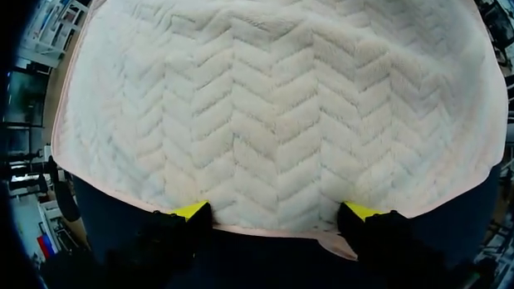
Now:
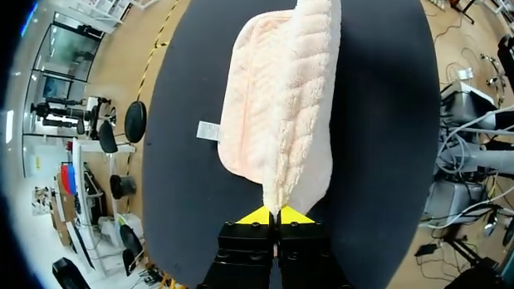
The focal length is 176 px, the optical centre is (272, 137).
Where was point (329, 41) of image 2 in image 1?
moved
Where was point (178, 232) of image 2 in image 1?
out of view
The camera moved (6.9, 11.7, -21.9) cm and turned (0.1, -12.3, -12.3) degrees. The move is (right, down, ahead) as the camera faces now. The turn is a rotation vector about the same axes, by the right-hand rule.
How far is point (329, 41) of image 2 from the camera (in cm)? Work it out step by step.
Match in image 1: it moved, so can't triangulate
Depth by eye: about 9.8 cm
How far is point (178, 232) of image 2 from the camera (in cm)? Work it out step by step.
Match in image 1: out of view, so can't triangulate
Depth by eye: about 33.5 cm
